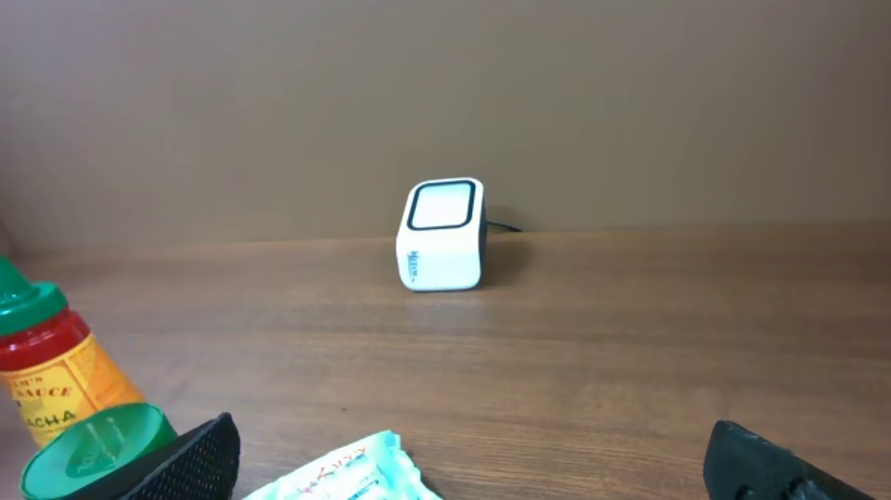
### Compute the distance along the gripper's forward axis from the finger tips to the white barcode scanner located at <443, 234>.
roughly 40 centimetres

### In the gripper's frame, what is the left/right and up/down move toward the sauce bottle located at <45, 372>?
left: 24 centimetres, down: 10 centimetres

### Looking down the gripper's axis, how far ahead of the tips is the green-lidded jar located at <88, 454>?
roughly 11 centimetres

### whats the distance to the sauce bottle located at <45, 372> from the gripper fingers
roughly 30 centimetres

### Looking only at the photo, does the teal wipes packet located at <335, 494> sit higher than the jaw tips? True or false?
false

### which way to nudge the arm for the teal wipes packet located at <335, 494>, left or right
left

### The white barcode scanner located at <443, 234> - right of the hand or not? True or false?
false

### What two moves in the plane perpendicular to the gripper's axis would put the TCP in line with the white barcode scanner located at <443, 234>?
left: 3 centimetres, down: 11 centimetres

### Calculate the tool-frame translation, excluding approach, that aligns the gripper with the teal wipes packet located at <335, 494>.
left: 8 centimetres, down: 16 centimetres

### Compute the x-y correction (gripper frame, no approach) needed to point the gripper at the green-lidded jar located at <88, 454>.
left: 20 centimetres, down: 12 centimetres

